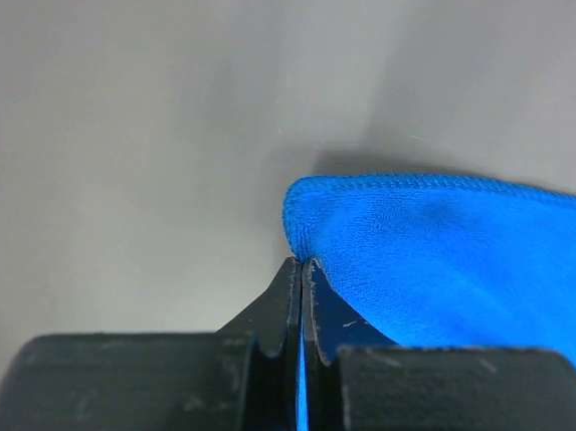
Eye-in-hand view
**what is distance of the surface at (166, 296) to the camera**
17.8 centimeters.

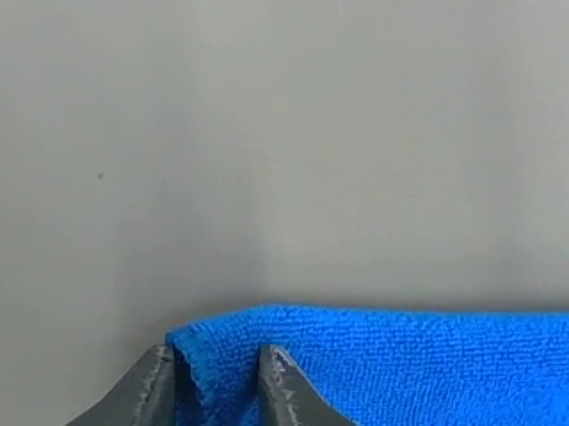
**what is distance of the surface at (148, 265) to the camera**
14.9 centimeters.

